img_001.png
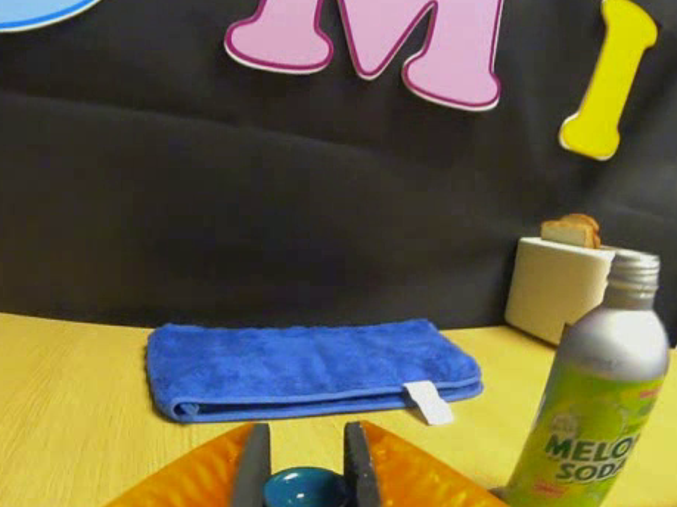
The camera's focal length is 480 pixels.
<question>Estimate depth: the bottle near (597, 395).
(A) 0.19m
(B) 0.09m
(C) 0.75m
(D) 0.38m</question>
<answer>(A) 0.19m</answer>
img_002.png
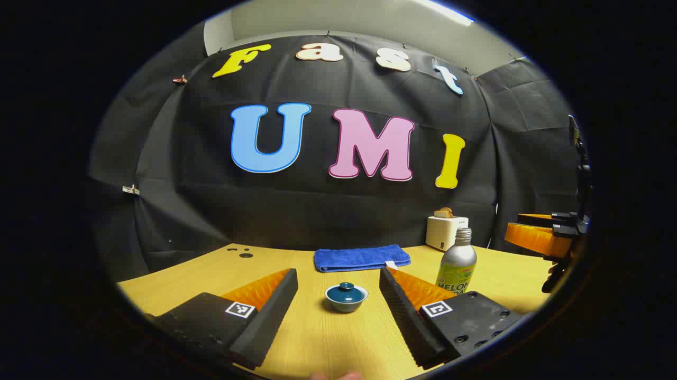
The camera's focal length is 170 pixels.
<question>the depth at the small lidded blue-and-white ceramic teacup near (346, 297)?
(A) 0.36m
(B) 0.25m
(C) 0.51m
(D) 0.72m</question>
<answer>(B) 0.25m</answer>
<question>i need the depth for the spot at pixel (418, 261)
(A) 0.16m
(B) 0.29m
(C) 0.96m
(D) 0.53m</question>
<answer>(D) 0.53m</answer>
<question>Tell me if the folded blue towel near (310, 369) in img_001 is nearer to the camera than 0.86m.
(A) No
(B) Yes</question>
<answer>(B) Yes</answer>
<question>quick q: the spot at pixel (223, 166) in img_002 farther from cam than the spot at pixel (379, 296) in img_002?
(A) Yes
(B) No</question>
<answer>(A) Yes</answer>
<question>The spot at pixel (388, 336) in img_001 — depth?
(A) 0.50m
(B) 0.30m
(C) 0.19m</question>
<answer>(A) 0.50m</answer>
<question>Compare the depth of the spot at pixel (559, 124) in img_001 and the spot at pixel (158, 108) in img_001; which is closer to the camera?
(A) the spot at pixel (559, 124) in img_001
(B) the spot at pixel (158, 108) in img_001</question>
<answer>(B) the spot at pixel (158, 108) in img_001</answer>
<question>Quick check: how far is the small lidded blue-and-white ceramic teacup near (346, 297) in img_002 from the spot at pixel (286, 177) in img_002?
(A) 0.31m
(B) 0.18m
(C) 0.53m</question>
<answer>(C) 0.53m</answer>
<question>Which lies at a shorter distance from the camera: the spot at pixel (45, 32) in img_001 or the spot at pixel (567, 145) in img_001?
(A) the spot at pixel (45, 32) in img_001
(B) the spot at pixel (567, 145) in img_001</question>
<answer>(A) the spot at pixel (45, 32) in img_001</answer>
